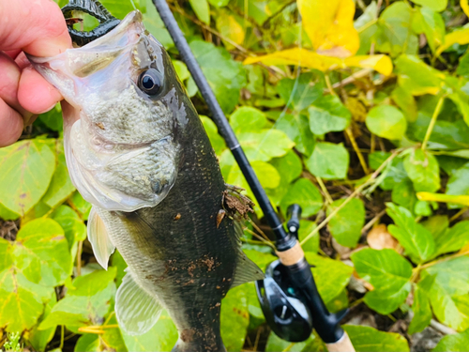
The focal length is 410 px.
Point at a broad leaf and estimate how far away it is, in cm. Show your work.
Position in the image: (43, 252)
Edges: (32, 221), (54, 285)
Apparent size = √((54 - 32)² + (285 - 221)²) = 68 px
True size ≈ 5.3 cm
Distance = focal length · true size / apparent size = 410 · 5.3 / 68 = 32.0 cm
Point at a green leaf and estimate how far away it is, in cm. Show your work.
Position in the image: (83, 301)
Edges: (41, 329), (115, 271)
Apparent size = √((115 - 41)² + (329 - 271)²) = 94 px
True size ≈ 7.2 cm
Distance = focal length · true size / apparent size = 410 · 7.2 / 94 = 31.4 cm
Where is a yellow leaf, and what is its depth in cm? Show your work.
Position in the image: (323, 61)
Edges: (248, 57), (390, 65)
Apparent size = √((390 - 248)² + (65 - 57)²) = 142 px
True size ≈ 12.7 cm
Distance = focal length · true size / apparent size = 410 · 12.7 / 142 = 36.7 cm
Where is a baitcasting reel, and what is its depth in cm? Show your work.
Position in the image: (295, 298)
Edges: (288, 208), (308, 337)
Apparent size = √((308 - 288)² + (337 - 208)²) = 131 px
True size ≈ 9.3 cm
Distance = focal length · true size / apparent size = 410 · 9.3 / 131 = 29.1 cm
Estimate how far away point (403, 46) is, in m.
0.500
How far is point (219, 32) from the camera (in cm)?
44.1
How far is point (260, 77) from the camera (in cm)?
46.3
